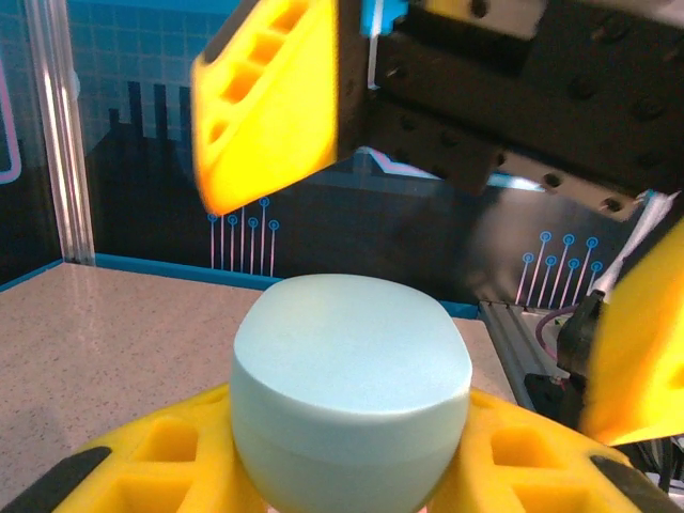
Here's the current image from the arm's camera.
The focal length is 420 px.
**Question:** nearer the camera? the case at x=351, y=379 or pixel x=242, y=160
Tell me briefly.
**Answer:** The case at x=351, y=379 is closer.

**Question:** Say how far the case at x=351, y=379 is from pixel x=569, y=211. Tell me briefly.
**Answer:** The distance is about 691mm.

**Question:** Is the distance from the camera to pixel x=680, y=173 greater than the distance to pixel x=569, y=211?
**Answer:** no

